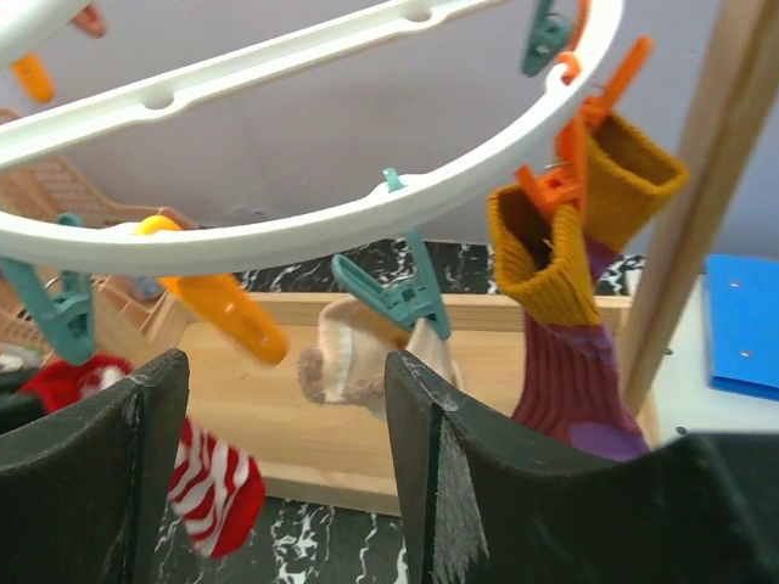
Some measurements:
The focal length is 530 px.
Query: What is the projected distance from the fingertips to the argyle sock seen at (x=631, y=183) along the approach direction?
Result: 8.5 centimeters.
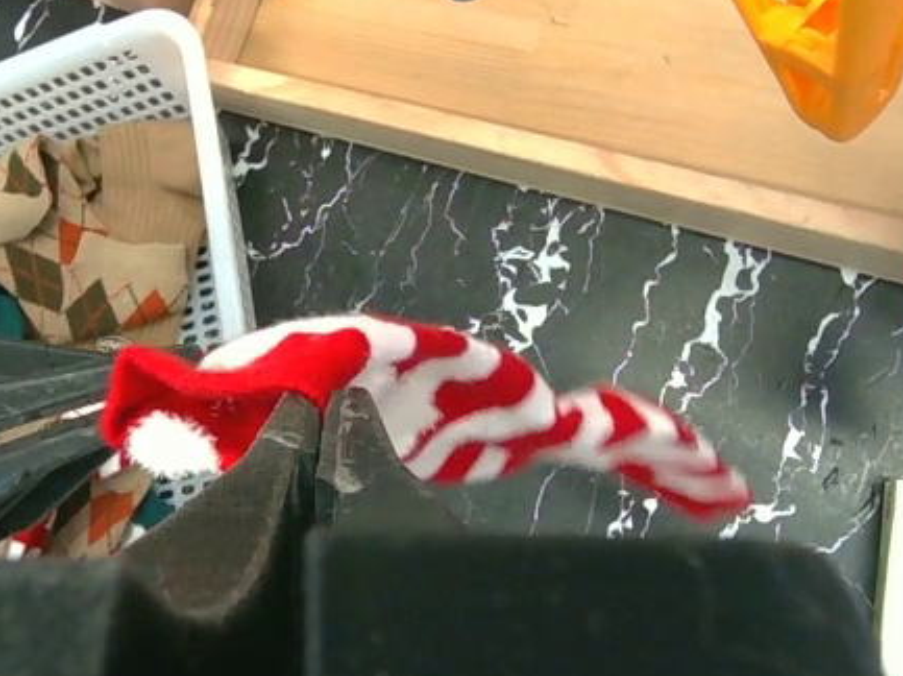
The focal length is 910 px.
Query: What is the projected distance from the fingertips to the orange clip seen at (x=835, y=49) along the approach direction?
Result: 2.3 centimeters.
